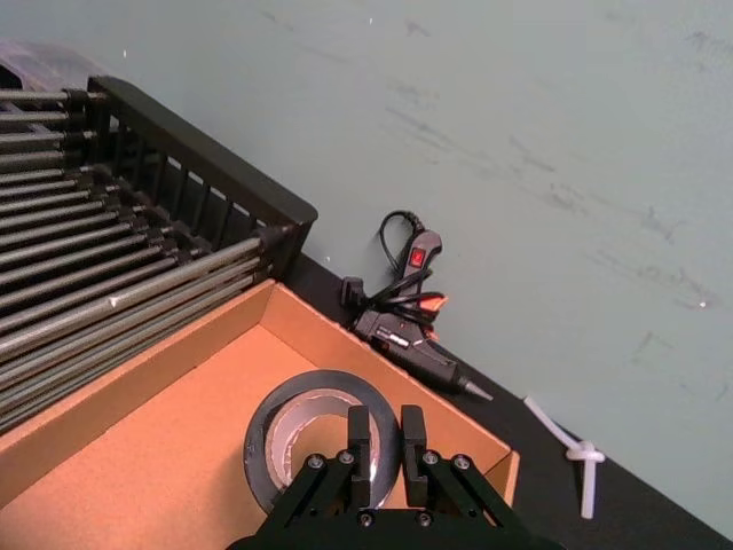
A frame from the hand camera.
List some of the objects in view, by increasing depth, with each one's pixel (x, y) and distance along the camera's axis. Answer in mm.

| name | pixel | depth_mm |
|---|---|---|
| orange cardboard box | [148, 454] | 225 |
| black roller rack | [123, 222] | 343 |
| black glue gun | [397, 321] | 354 |
| clear plastic container | [28, 65] | 406 |

